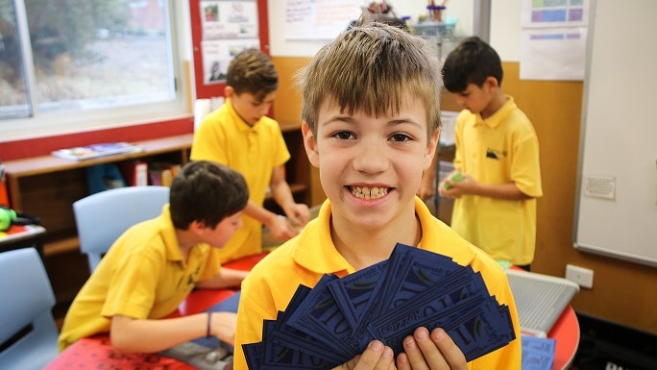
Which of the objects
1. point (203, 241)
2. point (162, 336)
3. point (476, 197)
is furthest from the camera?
point (476, 197)

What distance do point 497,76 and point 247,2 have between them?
2.48 meters

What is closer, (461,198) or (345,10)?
(461,198)

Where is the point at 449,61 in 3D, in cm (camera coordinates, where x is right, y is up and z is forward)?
(48, 49, 227)

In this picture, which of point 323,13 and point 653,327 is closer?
point 653,327

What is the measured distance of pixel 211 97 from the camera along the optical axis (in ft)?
13.4

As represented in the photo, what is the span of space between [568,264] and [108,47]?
10.2 ft

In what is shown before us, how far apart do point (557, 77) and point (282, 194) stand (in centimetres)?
154

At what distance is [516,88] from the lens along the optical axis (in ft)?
10.1

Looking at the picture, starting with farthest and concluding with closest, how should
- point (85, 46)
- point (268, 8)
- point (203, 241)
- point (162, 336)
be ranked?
point (268, 8), point (85, 46), point (203, 241), point (162, 336)

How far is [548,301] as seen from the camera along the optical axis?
1610mm

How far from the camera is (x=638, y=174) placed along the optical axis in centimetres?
272

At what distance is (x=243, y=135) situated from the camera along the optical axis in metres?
2.48

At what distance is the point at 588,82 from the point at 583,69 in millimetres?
78

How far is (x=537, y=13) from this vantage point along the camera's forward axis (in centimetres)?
291

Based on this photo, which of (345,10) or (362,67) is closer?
(362,67)

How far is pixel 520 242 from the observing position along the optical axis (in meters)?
2.30

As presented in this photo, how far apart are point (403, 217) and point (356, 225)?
0.09 m

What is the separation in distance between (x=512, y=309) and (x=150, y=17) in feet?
11.7

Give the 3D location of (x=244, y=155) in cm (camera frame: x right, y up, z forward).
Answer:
(-37, 13, 250)

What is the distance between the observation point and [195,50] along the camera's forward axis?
3936 millimetres

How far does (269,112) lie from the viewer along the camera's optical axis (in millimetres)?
4504

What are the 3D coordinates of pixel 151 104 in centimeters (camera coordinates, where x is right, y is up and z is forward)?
(-123, 56, 394)
